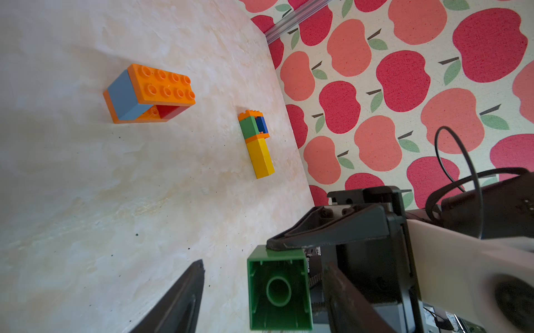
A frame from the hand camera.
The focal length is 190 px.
When painting this scene from back to front, would the green brick at (279, 287) be painted after the orange-topped block at (160, 87)?
yes

Which is horizontally closer to the image's right edge, the orange-topped block at (160, 87) or the green brick at (279, 287)?
the green brick

To find the smooth light-blue block at (128, 109) in a copy of this photo rotated 180 degrees, should you look on the left or right?
right

Which way should the smooth light-blue block at (128, 109) slide to reach the nearer side edge of the photo, right or left?
left

If the camera's view of one object were obstructed by the other after lining them up, which would be getting obstructed, the orange-topped block at (160, 87) or the green brick at (279, 287)?
the orange-topped block

